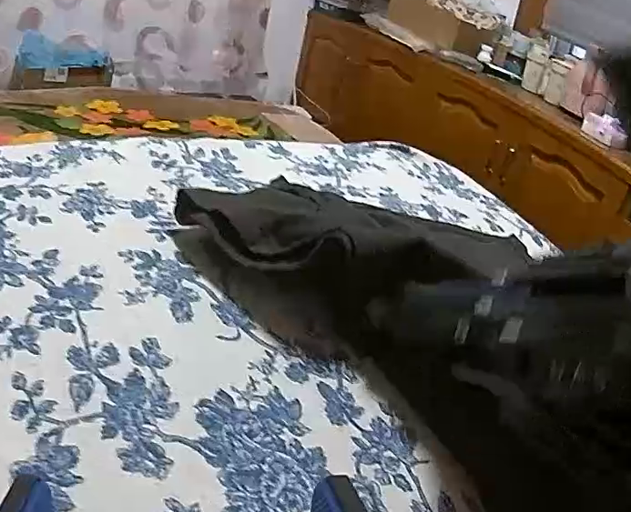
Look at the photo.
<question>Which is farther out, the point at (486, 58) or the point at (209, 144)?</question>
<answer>point at (486, 58)</answer>
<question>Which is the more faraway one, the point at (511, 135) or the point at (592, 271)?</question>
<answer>point at (511, 135)</answer>
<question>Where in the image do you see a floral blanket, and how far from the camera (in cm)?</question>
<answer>(80, 118), 117.2cm</answer>
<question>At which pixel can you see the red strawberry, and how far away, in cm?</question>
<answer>not in view</answer>
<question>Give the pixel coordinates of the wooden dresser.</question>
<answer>(463, 105)</answer>
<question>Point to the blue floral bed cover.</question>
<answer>(44, 377)</answer>
